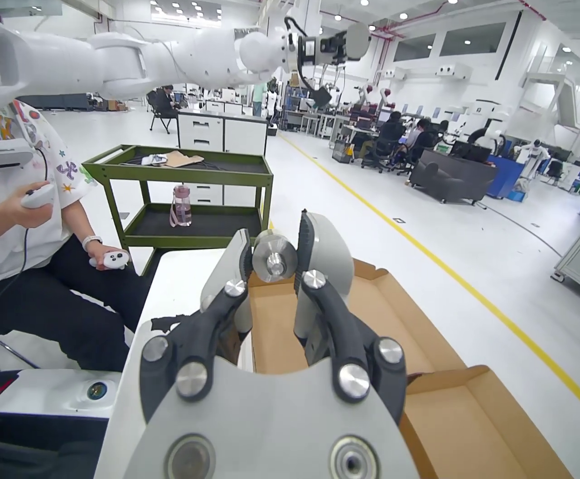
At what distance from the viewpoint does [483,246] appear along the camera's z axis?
2.141m

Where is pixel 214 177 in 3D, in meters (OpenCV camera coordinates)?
(-0.271, -0.202, 0.849)

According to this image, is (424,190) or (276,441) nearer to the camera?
(276,441)

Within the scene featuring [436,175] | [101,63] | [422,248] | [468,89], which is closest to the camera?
[101,63]

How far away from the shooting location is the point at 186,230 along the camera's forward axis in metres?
1.122

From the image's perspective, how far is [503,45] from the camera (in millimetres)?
3754

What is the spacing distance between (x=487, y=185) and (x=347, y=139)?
8.114 feet

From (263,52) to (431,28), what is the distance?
741.8 centimetres

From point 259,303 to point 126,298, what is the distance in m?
0.465

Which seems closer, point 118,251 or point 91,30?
point 118,251

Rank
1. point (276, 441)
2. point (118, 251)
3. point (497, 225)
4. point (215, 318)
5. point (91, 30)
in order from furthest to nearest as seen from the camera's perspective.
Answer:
1. point (91, 30)
2. point (497, 225)
3. point (118, 251)
4. point (215, 318)
5. point (276, 441)

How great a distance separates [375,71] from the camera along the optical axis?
5.865 meters

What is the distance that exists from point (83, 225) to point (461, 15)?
7.598 m

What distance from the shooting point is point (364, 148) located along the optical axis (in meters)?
4.349

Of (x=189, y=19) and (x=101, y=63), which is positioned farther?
(x=189, y=19)

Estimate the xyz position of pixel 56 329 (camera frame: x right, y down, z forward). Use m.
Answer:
(-0.605, 0.269, 0.533)

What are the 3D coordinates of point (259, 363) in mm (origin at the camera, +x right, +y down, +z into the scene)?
(-49, 274, 432)

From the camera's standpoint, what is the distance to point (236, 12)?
210.76 inches

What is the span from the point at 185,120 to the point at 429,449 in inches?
79.99

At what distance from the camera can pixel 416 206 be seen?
9.343 feet

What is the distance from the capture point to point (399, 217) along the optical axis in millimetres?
2472

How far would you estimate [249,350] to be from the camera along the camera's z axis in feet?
1.195

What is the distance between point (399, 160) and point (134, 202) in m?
4.493
